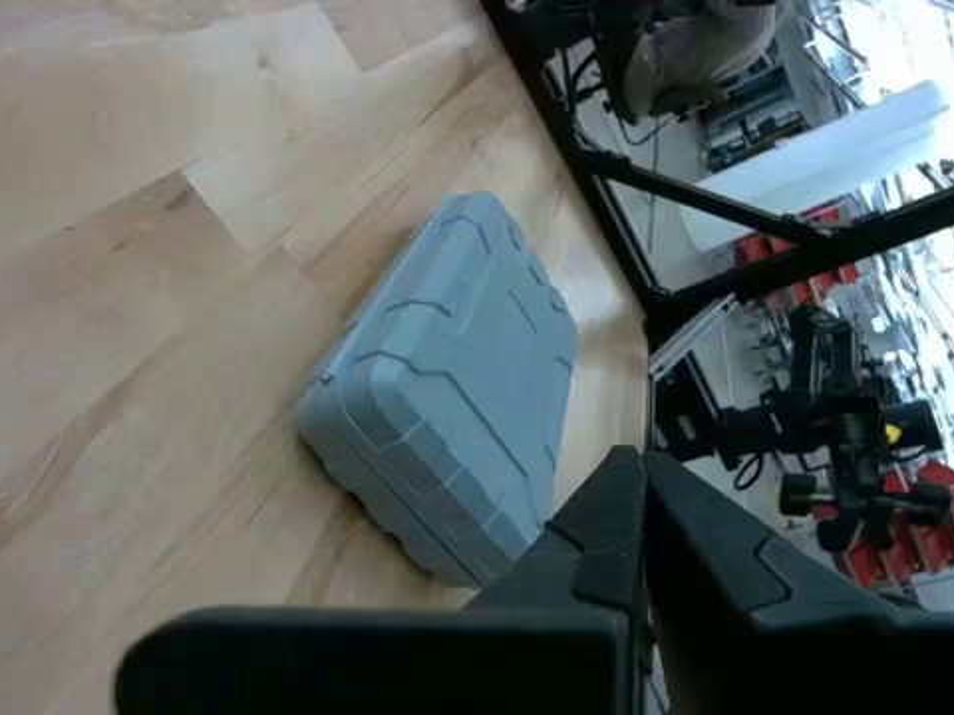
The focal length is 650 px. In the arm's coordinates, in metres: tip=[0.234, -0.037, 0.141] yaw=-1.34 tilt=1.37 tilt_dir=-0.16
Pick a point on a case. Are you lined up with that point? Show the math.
Case: pixel (454, 388)
Where the gripper would land, going straight down: (89, 642)
Error right in the image ≈ 0.061 m
Error up in the image ≈ 0.117 m
Image right, in the arm's axes = (cos(yaw), sin(yaw)) = (cos(-1.34), sin(-1.34)) = (0.229, -0.973)
Image up, in the arm's axes = (-sin(yaw), cos(yaw)) = (0.973, 0.229)
Move = error right * image right + error up * image up = 0.061 * (0.229, -0.973) + 0.117 * (0.973, 0.229) = (0.128, -0.033) m
Goal = tip + move = (0.234, -0.037) + (0.128, -0.033) = (0.362, -0.070) m
Length of the move = sqrt(0.128^2 + (-0.033)^2) = 0.132 m
Lined up (within 0.02 m)? 0.132 >= 0.02, so no
